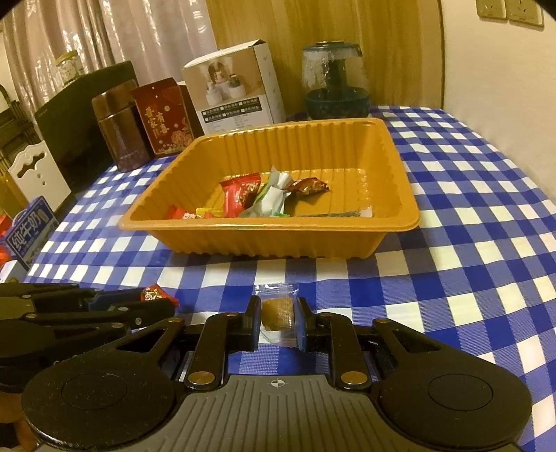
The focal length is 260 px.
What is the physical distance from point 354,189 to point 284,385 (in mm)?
283

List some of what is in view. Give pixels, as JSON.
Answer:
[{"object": "clear-wrapped amber sweet", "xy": [278, 313]}]

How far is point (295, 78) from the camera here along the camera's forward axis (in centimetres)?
48.0

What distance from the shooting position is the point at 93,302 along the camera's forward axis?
0.499 ft

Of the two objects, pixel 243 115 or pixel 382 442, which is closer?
pixel 382 442

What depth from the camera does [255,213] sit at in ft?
0.845

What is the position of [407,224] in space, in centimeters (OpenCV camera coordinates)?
(8.7, -1.0, 15.8)

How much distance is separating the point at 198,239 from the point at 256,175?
96 mm

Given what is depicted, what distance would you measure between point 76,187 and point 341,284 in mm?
1026

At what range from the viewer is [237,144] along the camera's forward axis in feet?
1.176

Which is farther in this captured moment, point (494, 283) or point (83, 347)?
point (494, 283)

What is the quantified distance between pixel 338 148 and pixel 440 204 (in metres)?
0.150

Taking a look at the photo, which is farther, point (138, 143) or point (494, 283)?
point (138, 143)

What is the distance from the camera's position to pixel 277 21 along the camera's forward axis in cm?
39.1

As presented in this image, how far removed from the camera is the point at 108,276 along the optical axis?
27.3cm

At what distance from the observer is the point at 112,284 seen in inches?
10.39

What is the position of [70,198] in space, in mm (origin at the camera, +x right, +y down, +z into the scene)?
(-1208, -245, 1142)

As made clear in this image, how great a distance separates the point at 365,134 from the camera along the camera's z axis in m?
0.305
